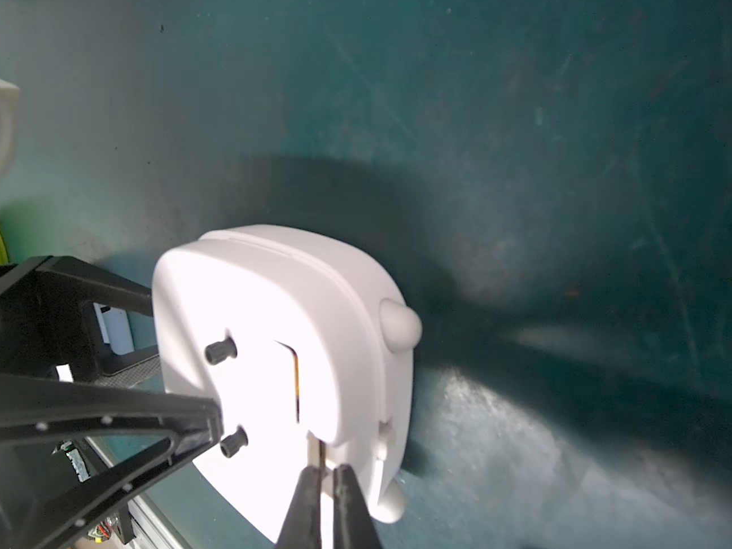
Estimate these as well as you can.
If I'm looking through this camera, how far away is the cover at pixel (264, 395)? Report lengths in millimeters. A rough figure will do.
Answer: 111 mm
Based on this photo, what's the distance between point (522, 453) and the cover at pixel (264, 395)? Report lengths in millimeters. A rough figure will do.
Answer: 74 mm
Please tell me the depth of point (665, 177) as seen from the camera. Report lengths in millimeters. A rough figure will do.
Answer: 83 mm
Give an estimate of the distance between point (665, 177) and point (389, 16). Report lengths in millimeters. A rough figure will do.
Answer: 72 mm
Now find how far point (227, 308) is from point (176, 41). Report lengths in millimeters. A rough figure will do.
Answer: 114 mm
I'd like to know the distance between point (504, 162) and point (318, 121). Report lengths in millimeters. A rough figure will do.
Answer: 58 mm
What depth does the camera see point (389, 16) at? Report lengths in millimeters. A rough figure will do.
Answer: 103 mm
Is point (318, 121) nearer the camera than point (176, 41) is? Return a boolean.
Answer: True
